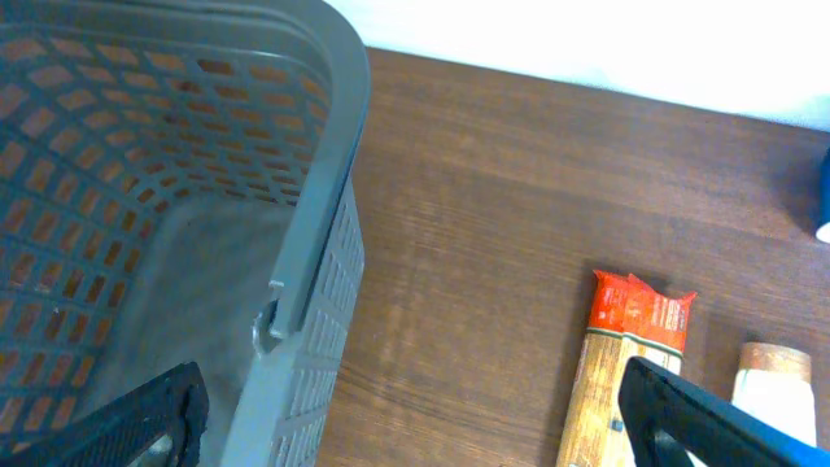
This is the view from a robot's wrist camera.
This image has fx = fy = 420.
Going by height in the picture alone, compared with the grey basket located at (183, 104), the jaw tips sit lower.
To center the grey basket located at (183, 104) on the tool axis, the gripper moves 17 centimetres left and 2 centimetres up.
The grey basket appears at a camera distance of 31 centimetres.
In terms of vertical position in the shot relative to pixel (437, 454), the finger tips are further up.
